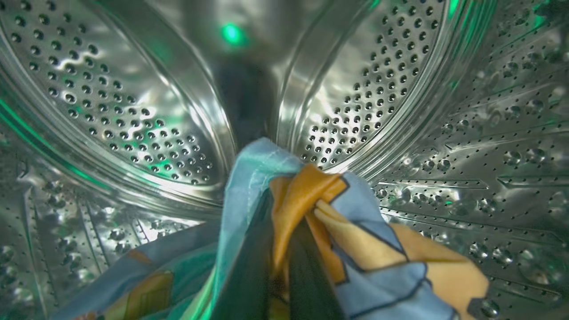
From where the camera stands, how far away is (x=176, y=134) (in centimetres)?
28.5

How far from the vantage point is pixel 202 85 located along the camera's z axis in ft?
0.773

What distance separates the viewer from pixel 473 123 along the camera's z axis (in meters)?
0.232

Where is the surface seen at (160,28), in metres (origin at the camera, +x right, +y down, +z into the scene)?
(-0.117, -0.121, 0.206)

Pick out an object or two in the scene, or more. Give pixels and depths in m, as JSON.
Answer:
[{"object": "shiny perforated steel drum", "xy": [133, 111], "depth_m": 0.262}]

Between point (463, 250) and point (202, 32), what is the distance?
323 millimetres

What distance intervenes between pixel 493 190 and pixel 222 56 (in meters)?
0.293

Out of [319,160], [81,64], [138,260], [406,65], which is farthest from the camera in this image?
[319,160]

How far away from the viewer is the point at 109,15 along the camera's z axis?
20.1 cm

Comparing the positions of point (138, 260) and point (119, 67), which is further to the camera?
point (119, 67)

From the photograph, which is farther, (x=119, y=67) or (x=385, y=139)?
(x=385, y=139)

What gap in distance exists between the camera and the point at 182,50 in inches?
8.54

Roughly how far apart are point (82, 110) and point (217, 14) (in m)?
0.198

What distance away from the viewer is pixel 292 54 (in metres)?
0.222

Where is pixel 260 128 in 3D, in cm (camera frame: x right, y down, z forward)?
(-2.6, -3.1, 26.4)

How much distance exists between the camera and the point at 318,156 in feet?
1.081

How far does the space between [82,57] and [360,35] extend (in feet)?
0.975

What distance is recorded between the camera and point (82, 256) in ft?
0.685
